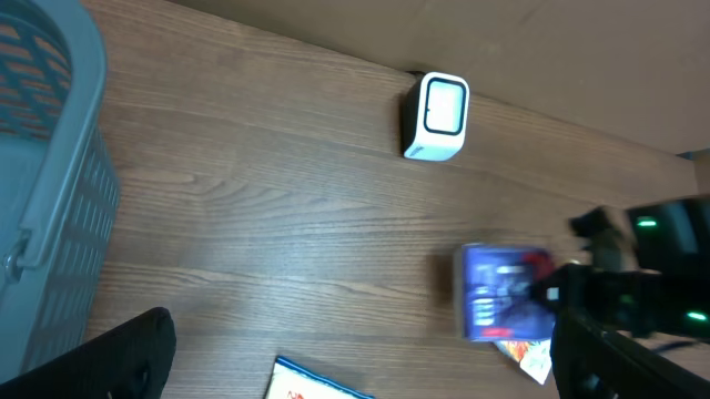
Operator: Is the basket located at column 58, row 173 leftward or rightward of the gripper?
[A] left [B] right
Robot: [A] left
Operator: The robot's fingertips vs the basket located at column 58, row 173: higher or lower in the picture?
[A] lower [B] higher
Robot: [A] lower
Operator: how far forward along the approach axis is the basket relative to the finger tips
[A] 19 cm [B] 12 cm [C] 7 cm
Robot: [B] 12 cm
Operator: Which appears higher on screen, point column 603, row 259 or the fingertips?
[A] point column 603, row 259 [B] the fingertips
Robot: [A] point column 603, row 259
